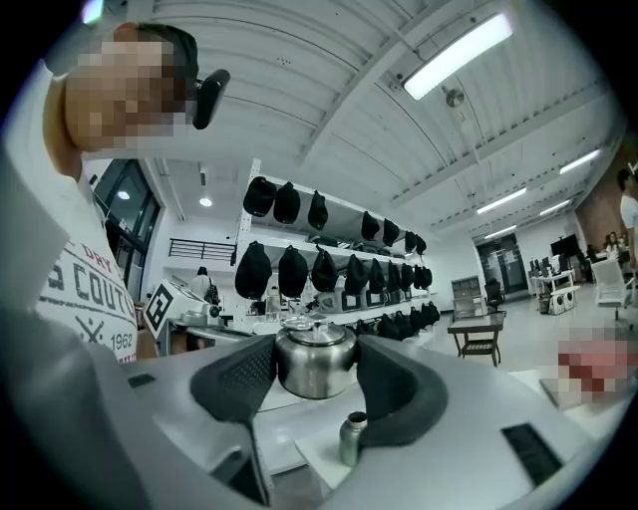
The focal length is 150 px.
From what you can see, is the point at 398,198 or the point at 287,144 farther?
the point at 398,198

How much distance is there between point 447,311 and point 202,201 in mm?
9282

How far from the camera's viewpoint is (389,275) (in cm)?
117.2

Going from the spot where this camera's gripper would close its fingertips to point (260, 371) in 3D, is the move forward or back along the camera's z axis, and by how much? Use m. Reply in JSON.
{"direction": "back", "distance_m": 0.021}

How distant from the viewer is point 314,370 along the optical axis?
9.0 centimetres

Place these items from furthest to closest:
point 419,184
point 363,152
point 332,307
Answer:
1. point 419,184
2. point 363,152
3. point 332,307

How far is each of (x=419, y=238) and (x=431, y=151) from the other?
4.345 feet

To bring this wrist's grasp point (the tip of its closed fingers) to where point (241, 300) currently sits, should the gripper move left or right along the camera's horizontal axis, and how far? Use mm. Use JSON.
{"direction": "left", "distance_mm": 324}

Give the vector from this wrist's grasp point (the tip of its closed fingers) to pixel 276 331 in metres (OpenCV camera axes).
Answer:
(-0.185, 0.265, 0.529)

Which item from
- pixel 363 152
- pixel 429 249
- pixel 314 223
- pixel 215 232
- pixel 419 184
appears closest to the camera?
pixel 314 223

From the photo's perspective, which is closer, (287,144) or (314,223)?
(314,223)

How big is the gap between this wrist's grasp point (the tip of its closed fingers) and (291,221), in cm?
80.4

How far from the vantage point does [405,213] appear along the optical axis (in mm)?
3179

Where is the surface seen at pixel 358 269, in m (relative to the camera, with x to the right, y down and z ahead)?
(0.244, 0.052, 0.913)

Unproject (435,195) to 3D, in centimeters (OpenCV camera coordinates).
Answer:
(237.4, -133.8, 249.5)

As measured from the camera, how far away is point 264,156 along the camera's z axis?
63.23 inches

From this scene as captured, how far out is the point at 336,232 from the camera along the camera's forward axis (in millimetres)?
1618

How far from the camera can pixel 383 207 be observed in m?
2.929

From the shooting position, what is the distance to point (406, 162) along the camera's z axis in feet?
5.957

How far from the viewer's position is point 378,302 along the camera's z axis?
127.2 cm

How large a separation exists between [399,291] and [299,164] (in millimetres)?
1951

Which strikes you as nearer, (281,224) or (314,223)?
(314,223)

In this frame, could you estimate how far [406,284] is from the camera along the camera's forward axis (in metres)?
1.251

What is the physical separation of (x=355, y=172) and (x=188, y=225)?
6.539 metres

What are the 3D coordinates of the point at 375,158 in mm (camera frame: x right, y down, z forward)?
(783, -1422, 1791)

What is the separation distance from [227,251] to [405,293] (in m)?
6.226

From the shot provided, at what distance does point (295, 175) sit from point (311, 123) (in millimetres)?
789
